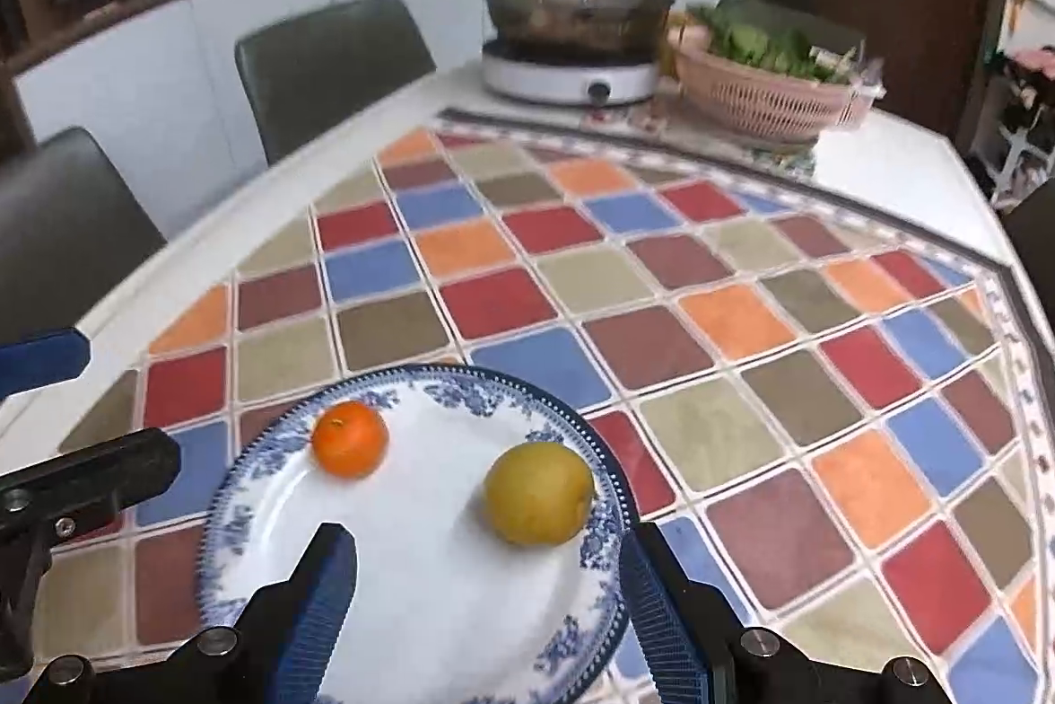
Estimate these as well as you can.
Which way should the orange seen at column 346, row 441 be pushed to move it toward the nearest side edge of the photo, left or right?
left

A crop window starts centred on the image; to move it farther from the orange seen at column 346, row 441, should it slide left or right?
right

